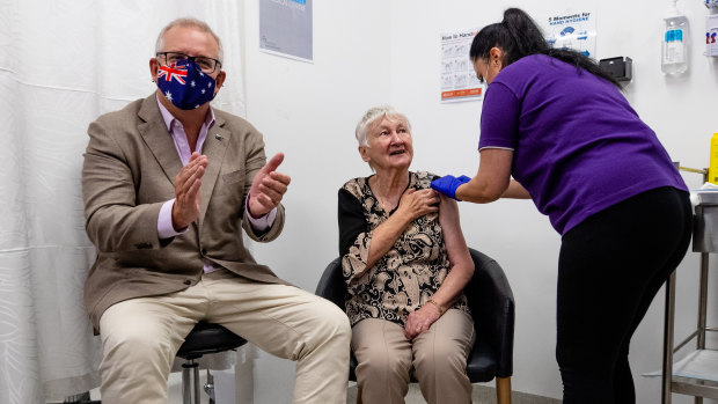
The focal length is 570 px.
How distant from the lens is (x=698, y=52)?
7.13 feet

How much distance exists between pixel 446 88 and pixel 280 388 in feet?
5.14

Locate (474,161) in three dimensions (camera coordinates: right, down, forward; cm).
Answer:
(54, -19, 267)

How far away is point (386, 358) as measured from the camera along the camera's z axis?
1628mm

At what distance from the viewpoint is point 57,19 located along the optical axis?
1.60 metres

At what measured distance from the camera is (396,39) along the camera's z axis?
2.93 meters

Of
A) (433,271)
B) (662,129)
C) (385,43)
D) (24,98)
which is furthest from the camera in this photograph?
(385,43)

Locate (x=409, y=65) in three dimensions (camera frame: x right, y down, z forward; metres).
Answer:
(0.26, -0.69, 2.89)

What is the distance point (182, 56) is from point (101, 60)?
31 cm

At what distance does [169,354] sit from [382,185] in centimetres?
94

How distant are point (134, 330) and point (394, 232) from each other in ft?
2.78

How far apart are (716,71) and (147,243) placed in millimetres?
2092

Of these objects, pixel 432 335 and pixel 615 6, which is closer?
pixel 432 335

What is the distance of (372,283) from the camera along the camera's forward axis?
1.87 m

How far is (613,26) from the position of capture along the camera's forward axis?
7.64 ft

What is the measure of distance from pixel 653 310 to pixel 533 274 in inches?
19.2

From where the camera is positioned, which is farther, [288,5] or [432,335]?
[288,5]

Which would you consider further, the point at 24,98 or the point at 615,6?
the point at 615,6

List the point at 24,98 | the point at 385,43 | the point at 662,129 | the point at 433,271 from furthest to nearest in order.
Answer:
1. the point at 385,43
2. the point at 662,129
3. the point at 433,271
4. the point at 24,98

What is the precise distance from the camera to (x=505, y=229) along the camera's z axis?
259 centimetres

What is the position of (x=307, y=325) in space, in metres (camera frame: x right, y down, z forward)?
(-0.14, 0.34, 1.58)

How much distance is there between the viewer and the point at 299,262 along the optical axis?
7.82 feet

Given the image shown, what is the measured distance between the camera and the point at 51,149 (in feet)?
5.19
